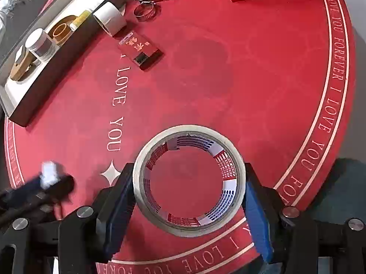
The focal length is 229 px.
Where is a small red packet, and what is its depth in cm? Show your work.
Position in the image: (142, 51)
Endpoints: (130, 59), (147, 39)
Size in the image = sqrt((147 - 130)^2 + (59 - 39)^2) = 26 px
Physical size ≈ 3.3 cm
Distance = focal length * physical size / size in the image = 229 * 3.3 / 26 = 29.1 cm
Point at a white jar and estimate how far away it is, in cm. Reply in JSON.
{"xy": [40, 46], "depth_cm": 28.4}
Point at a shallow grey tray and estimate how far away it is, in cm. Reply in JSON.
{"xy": [23, 112], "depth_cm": 29.1}
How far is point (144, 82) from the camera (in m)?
0.27
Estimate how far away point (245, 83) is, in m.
0.23
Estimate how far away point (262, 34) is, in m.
0.25
